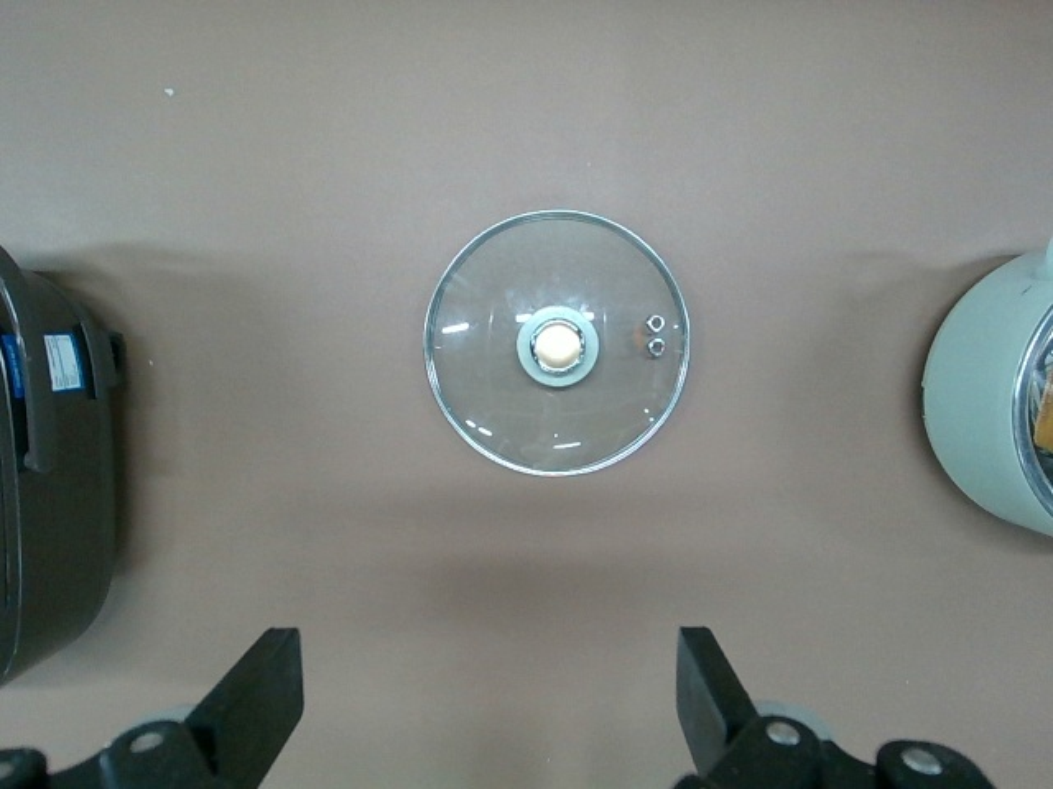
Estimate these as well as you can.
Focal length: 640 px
Not the length, the width: how wide is the lid at 556,321?
Options: 373 mm | 237 mm | 151 mm
237 mm
Compute the depth of the lid at 556,321 in camera coordinates.
Options: 541 mm | 1077 mm
541 mm
